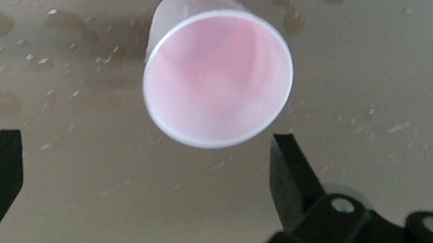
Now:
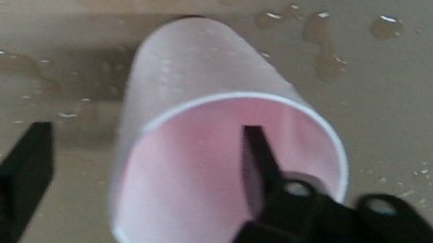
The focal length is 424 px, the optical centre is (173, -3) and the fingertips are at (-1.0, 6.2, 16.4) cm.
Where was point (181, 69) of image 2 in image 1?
[185, 6]
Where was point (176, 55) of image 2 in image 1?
[182, 1]
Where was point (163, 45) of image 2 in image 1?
[174, 1]
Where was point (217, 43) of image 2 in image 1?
out of view
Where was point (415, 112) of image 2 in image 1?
[360, 63]
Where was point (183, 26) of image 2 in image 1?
out of view
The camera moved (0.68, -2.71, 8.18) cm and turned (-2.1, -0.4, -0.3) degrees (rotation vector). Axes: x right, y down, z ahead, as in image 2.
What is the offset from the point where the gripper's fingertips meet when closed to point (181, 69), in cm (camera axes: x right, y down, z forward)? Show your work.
In image 1: (185, 6)
Lens distortion: small
Corrected for the turn = (185, 6) rotated by (2.1, 0.4, 0.3) degrees = (188, -9)
Disparity in y = -9 - 69 = -78 px
Pixels from centre = -9 - (-3) = -6 px
Depth = (focal length * move down - pixels from centre * move ahead) / disparity = (424 * (-2.71) - (-6) * 8.18) / (-78) = (-1149.04 - (-49.08)) / (-78) = -1099.96 / (-78) = 14.1 cm
Right of the camera = (x - centre x) * depth / focal length = (181 - 173) * 14.1 / 424 = 0.3 cm
Down from the camera = (y - centre y) * depth / focal length = (69 - (-3)) * 14.1 / 424 = 2.4 cm
Offset = (right, down, depth) - fingertips = (0.3, 2.4, 14.1) - (-1.0, 6.2, 16.4) = (1.3, -3.8, -2.3) cm
Would closing now pinch that exact spot? no
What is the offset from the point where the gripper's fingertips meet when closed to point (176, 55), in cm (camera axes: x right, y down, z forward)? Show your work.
In image 1: (182, 1)
Lens distortion: small
Corrected for the turn = (182, 1) rotated by (2.1, 0.4, 0.3) degrees = (185, -14)
Disparity in y = -14 - 55 = -69 px
Pixels from centre = -14 - (-3) = -11 px
Depth = (focal length * move down - pixels from centre * move ahead) / disparity = (424 * (-2.71) - (-11) * 8.18) / (-69) = (-1149.04 - (-89.98)) / (-69) = -1059.06 / (-69) = 15.3 cm
Right of the camera = (x - centre x) * depth / focal length = (176 - 173) * 15.3 / 424 = 0.1 cm
Down from the camera = (y - centre y) * depth / focal length = (55 - (-3)) * 15.3 / 424 = 2.1 cm
Offset = (right, down, depth) - fingertips = (0.1, 2.1, 15.3) - (-1.0, 6.2, 16.4) = (1.1, -4.1, -1.1) cm
Would closing now pinch that exact spot? no
